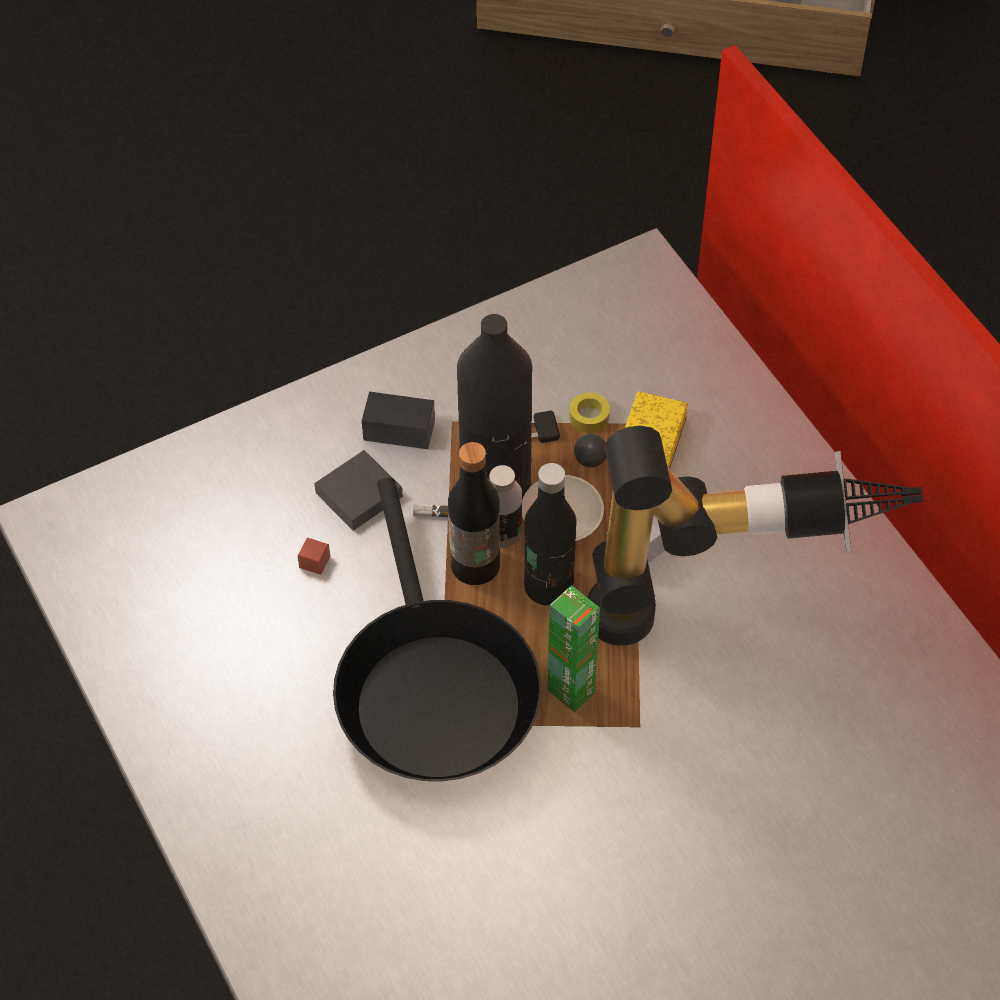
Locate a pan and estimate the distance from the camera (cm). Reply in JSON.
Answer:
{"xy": [434, 679], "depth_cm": 246.6}

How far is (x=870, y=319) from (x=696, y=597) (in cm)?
41.7

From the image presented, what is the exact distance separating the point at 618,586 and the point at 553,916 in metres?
0.379

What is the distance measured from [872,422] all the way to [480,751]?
712 mm

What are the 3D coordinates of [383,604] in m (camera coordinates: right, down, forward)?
(-0.140, 0.126, 2.531)

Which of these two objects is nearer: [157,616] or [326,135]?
[157,616]

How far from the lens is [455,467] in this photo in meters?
2.647

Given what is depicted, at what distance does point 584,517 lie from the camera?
8.521 feet

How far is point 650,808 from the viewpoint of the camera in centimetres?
237.4

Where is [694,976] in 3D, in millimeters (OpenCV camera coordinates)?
(209, 513, 2259)

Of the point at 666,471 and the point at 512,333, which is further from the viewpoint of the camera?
the point at 512,333

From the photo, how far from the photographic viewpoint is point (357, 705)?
2.444 meters

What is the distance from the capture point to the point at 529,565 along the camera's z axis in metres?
2.478

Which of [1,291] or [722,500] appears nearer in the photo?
[722,500]

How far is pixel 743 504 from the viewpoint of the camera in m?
2.371

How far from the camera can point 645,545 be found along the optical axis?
2363 mm

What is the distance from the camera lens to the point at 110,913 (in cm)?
317.3

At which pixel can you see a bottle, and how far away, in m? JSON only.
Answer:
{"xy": [497, 399], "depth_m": 2.421}

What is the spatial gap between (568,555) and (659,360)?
1.319ft
